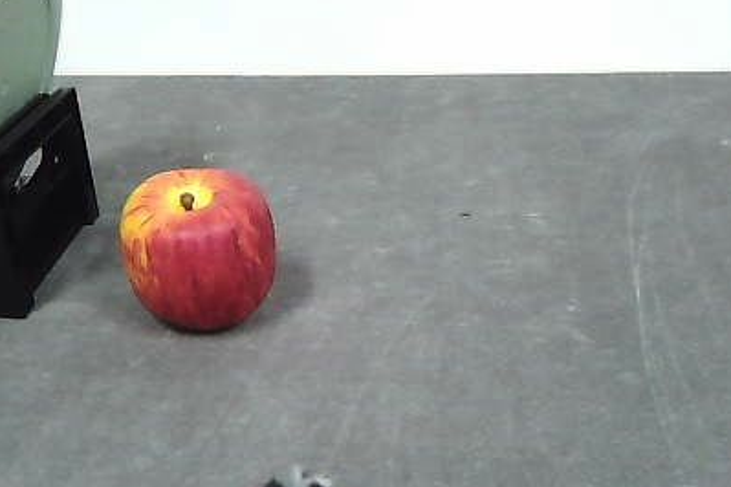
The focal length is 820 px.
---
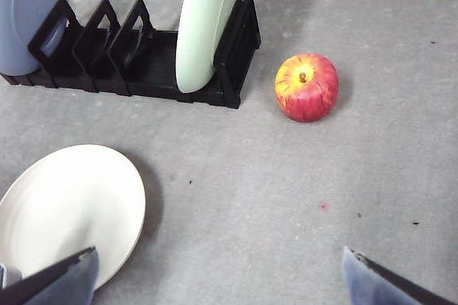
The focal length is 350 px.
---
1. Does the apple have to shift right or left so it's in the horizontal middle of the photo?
left
